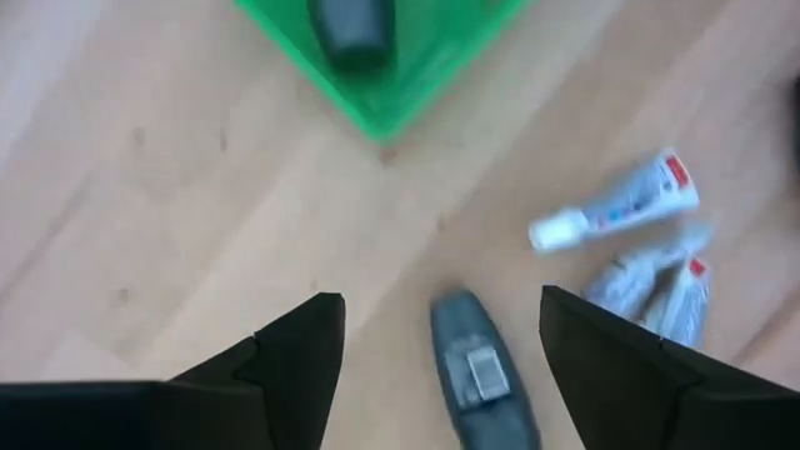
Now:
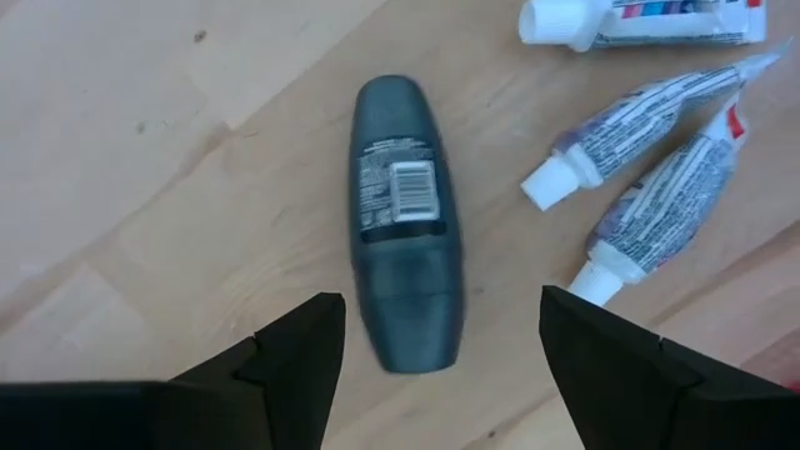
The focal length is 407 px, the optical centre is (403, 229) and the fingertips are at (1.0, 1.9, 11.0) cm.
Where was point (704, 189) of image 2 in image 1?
[690, 318]
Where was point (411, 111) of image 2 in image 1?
[471, 313]
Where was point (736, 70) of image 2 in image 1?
[684, 249]
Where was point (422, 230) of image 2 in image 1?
[500, 400]
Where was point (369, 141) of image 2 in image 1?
[448, 341]
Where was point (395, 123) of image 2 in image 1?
[461, 322]
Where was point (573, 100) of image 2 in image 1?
[577, 272]
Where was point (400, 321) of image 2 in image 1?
out of view
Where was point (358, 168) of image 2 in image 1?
[443, 359]
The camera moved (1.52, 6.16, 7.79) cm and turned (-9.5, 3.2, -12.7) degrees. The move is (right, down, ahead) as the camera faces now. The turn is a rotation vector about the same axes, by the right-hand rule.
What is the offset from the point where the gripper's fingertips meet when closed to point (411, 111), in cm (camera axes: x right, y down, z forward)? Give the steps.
Match in image 1: (471, 313)
Lens distortion: small
With the camera's turn undone = (471, 313) rotated by (9.5, -3.2, 12.7) degrees = (435, 255)
Disparity in y = 255 − 111 = 144 px
Pixels from centre = 255 − 229 = 26 px
Depth = (focal length × move down − pixels from centre × move ahead) ÷ disparity = (407 × 6.16 − 26 × 7.79) ÷ 144 = (2507.12 − 202.54) ÷ 144 = 2304.58 ÷ 144 = 16.0 cm
Right of the camera = (x − centre x) × depth ÷ focal length = (411 − 403) × 16.0 ÷ 407 = 0.3 cm
Down from the camera = (y − centre y) × depth ÷ focal length = (111 − 229) × 16.0 ÷ 407 = -4.6 cm
Offset = (right, down, depth) − fingertips = (0.3, -4.6, 16.0) − (1.0, 1.9, 11.0) = (-0.7, -6.5, 5.0) cm
Between the fingers? no
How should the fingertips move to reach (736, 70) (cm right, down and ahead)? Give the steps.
Match in image 1: (684, 249)
Lens distortion: small
With the camera's turn undone = (684, 249) rotated by (9.5, -3.2, 12.7) degrees = (647, 239)
Disparity in y = 239 − 70 = 169 px
Pixels from centre = 239 − 229 = 10 px
Depth = (focal length × move down − pixels from centre × move ahead) ÷ disparity = (407 × 6.16 − 10 × 7.79) ÷ 169 = (2507.12 − 77.9) ÷ 169 = 2429.22 ÷ 169 = 14.4 cm
Right of the camera ≈ 12.0 cm
Down from the camera ≈ -5.7 cm
Offset = (right, down, depth) − fingertips = (12.0, -5.7, 14.4) − (1.0, 1.9, 11.0) = (11.0, -7.6, 3.4) cm
Between the fingers? no
